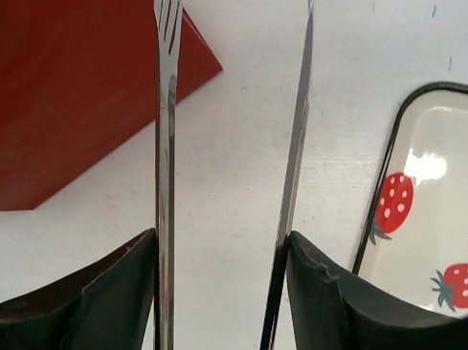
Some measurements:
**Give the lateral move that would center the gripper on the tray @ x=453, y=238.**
right 23.0 centimetres

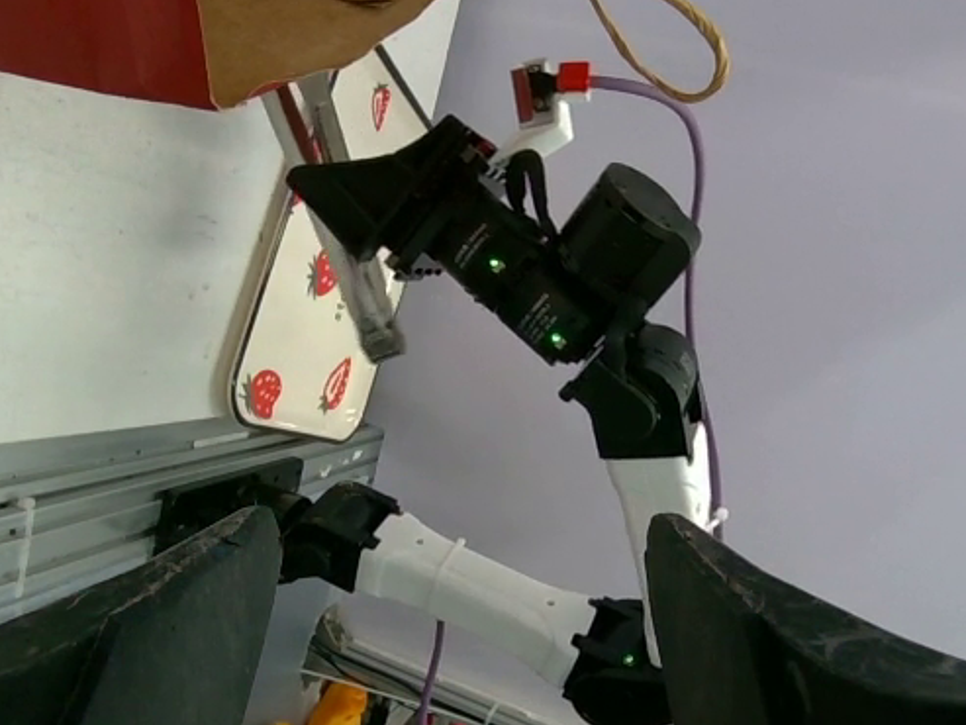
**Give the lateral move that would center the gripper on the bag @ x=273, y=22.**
left 5.0 centimetres

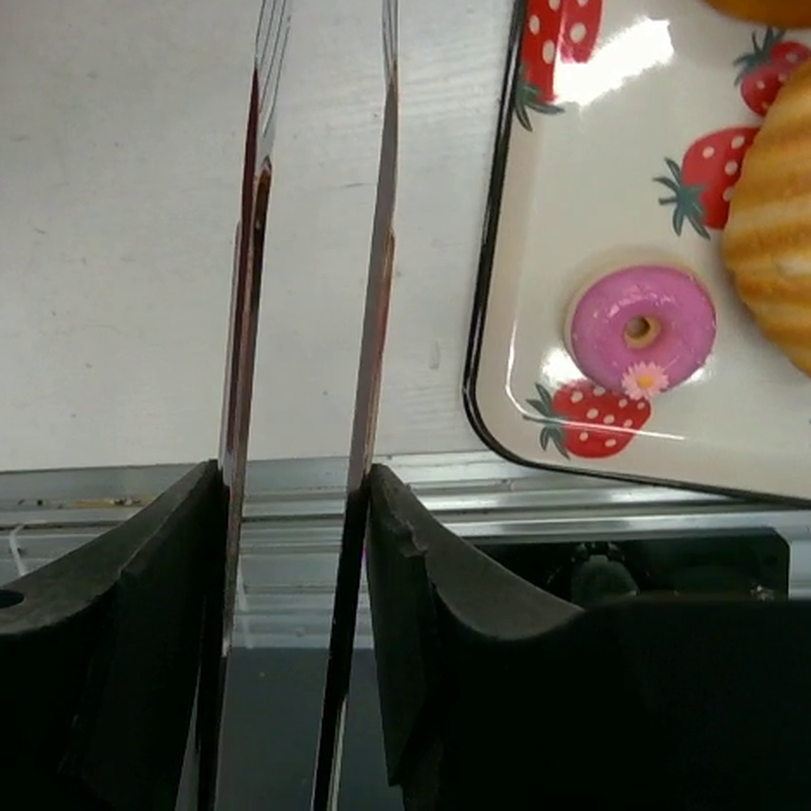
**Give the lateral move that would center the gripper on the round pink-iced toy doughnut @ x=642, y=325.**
right 16.0 centimetres

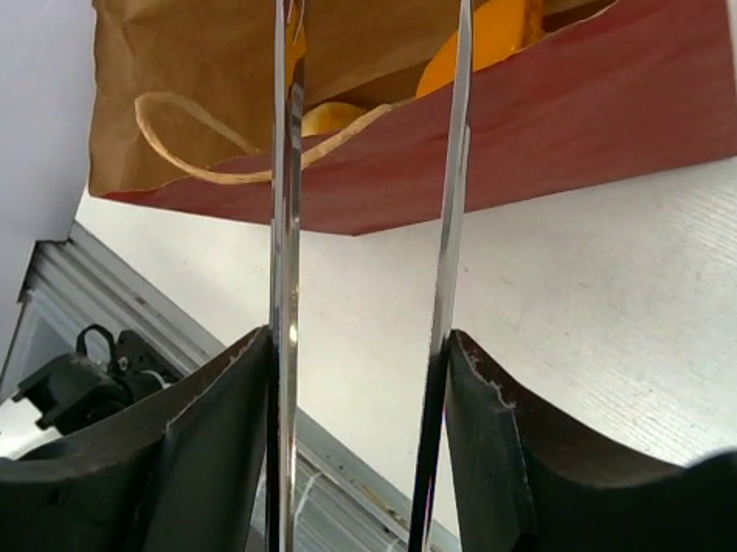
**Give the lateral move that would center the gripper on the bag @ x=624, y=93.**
right 11.1 centimetres

